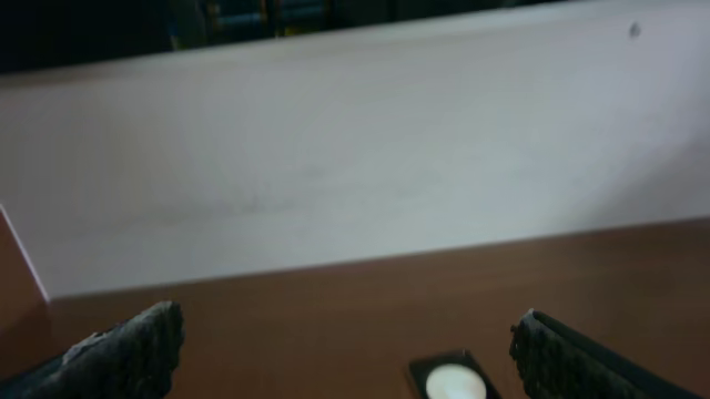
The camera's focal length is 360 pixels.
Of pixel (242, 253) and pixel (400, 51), pixel (400, 51) is higher.
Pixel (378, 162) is 17.6 centimeters above the table.
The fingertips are 23.8 centimeters off the table.
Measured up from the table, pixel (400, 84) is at 29.6 centimeters.
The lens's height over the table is 29.8 centimeters.
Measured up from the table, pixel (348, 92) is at 29.3 centimeters.
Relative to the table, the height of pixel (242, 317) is 0.0 centimeters.
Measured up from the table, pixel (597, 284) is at 0.0 centimeters.
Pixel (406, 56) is 33.6 centimeters above the table.
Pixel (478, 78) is 28.9 centimeters above the table.
